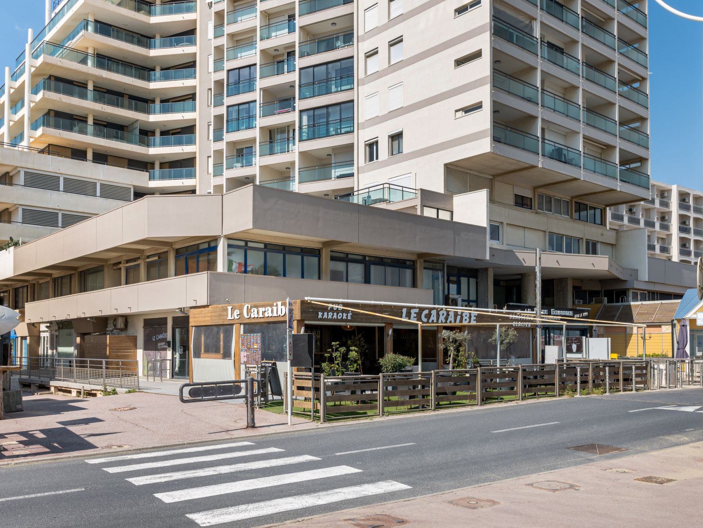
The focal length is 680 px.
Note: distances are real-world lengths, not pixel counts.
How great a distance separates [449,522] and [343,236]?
84.0 ft

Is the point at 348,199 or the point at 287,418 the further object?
the point at 348,199

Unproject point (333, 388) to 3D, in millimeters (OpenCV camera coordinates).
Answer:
(-471, 3318, 17946)

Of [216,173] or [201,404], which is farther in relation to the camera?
[216,173]

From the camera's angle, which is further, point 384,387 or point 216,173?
point 216,173

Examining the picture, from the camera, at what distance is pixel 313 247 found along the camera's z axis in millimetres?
33941

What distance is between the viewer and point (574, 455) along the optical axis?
41.4 ft

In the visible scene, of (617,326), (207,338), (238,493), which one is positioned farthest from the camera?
(617,326)

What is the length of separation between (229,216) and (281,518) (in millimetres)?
23622

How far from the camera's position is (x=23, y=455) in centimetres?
1275

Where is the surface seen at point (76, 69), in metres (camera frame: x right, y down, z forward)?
(-20.86, -14.71, 51.94)

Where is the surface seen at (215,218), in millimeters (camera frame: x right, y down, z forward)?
(-6224, -2051, 31033)

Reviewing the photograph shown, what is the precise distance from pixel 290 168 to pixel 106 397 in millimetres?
27786

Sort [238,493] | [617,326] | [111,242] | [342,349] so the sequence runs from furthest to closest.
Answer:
[617,326] > [111,242] > [342,349] > [238,493]

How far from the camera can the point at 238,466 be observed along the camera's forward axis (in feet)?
37.9

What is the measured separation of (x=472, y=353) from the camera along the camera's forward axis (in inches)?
1017

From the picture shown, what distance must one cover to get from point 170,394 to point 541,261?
2641 centimetres

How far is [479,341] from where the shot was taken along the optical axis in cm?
2788

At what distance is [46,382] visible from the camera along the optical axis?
31.5 m

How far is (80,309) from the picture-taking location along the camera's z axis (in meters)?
40.7

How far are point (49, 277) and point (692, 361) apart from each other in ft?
135

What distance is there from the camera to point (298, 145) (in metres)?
46.0

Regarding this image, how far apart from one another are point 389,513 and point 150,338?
96.6 feet
